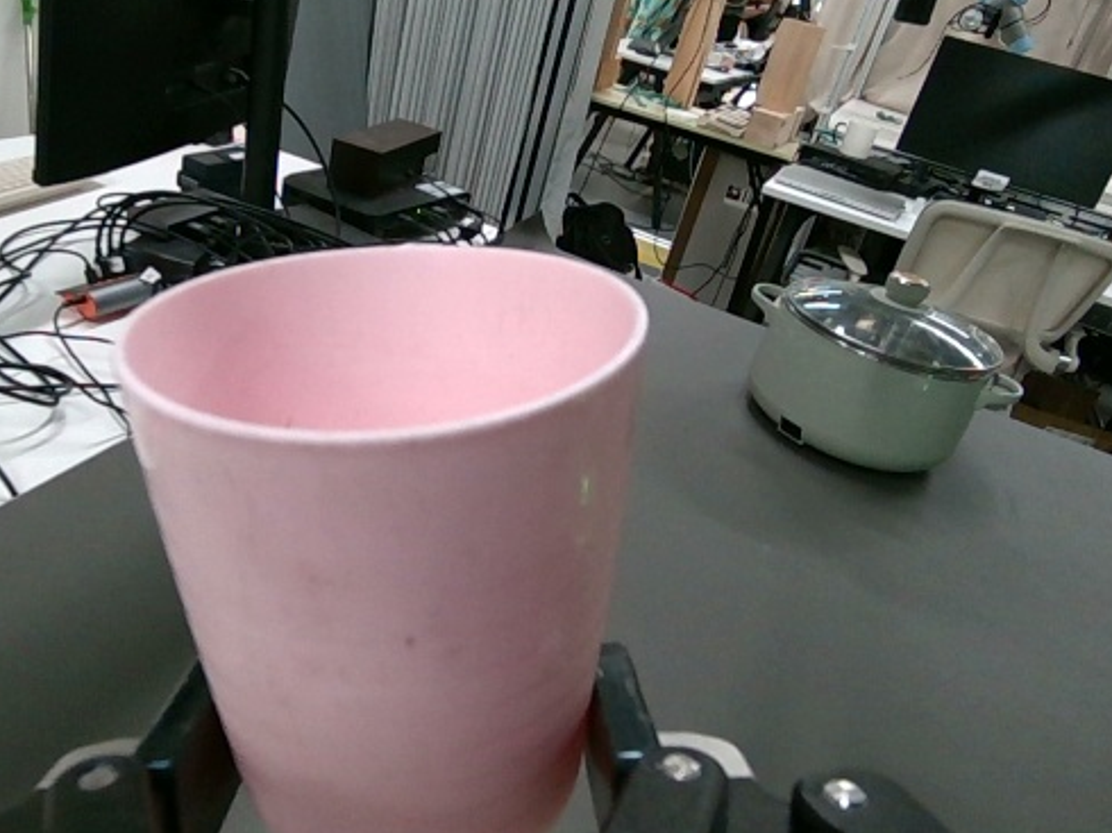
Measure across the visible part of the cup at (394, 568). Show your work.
Real span ≈ 5.7 cm
Edges: (173, 568), (613, 568)
Span in the image = 613 - 173 = 440 px
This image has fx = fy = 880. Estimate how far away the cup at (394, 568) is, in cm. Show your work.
Distance = focal length × real span / span in the image = 880 × 5.7 / 440 = 11.4 cm
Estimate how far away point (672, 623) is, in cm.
68.5
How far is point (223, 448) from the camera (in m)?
0.09
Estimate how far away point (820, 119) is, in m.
2.66
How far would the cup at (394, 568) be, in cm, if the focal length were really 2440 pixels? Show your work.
Distance = focal length × real span / span in the image = 2440 × 5.7 / 440 = 31.6 cm
